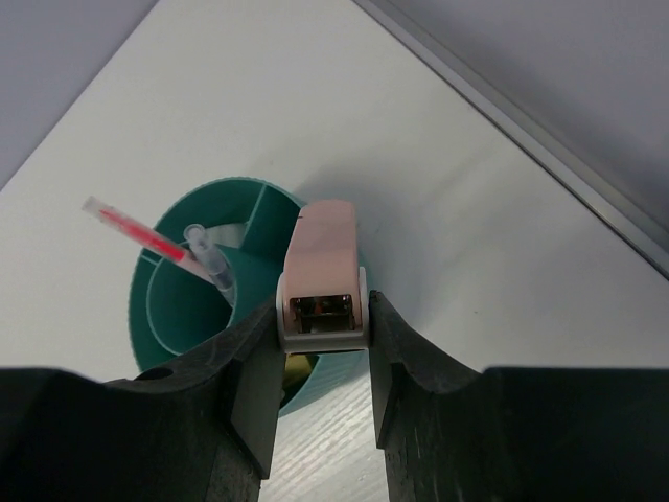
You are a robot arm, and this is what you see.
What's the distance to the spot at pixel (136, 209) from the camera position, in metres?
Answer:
0.411
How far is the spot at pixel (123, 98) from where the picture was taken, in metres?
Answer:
0.449
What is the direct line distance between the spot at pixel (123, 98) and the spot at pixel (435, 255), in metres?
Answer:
0.385
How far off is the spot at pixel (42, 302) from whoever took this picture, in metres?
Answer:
0.441
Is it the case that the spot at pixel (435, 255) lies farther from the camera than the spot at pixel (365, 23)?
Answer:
no
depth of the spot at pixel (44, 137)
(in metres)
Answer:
0.496
